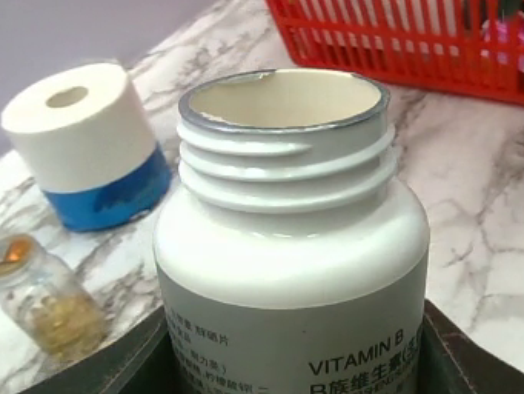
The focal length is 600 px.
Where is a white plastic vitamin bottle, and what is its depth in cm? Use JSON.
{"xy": [292, 237], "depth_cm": 9.2}
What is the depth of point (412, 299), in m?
0.104
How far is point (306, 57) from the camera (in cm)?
63.4
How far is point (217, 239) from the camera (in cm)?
9.4
